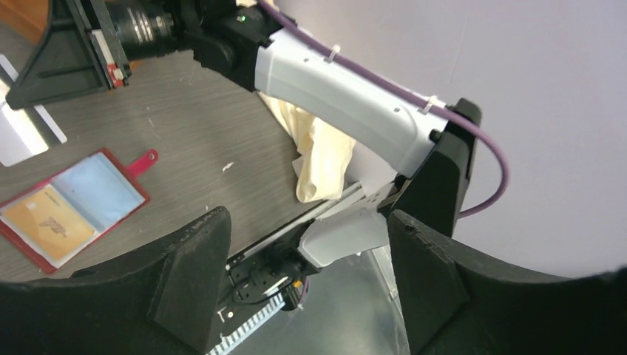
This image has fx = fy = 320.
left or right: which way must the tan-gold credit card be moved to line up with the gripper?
Right.
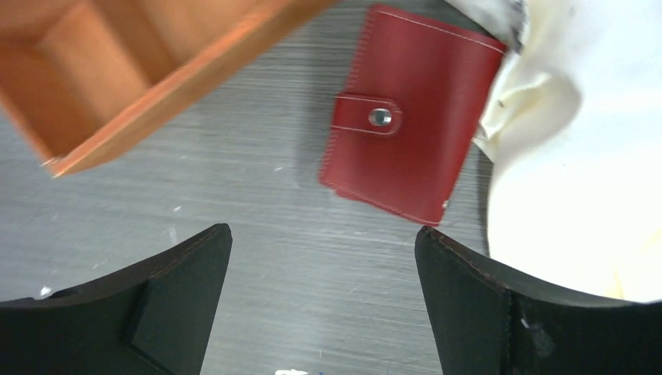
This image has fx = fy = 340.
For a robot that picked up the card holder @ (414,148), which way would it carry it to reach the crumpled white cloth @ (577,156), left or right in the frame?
Right.
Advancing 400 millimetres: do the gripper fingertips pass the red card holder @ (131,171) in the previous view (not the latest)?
Yep.
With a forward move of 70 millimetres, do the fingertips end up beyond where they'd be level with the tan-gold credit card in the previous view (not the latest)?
Nope.
